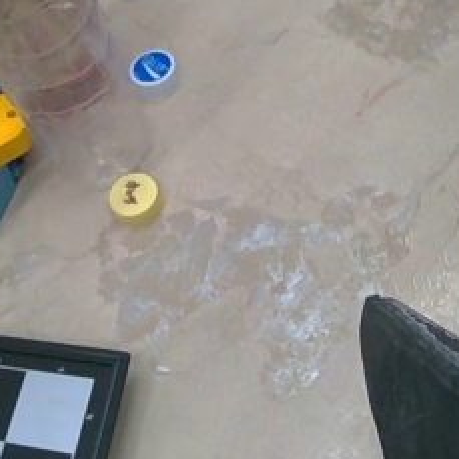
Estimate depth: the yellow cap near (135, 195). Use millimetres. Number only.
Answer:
439
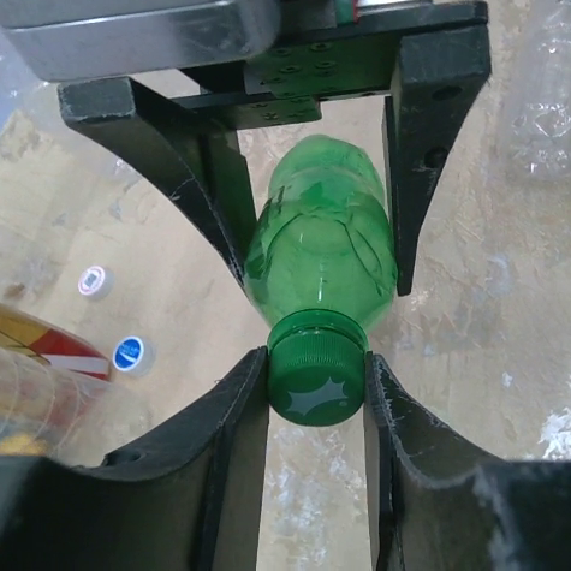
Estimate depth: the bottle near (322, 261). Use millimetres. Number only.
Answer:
161
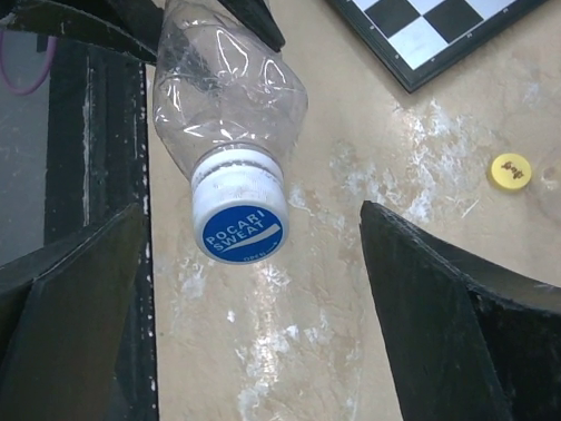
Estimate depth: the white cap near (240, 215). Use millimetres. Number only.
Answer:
129
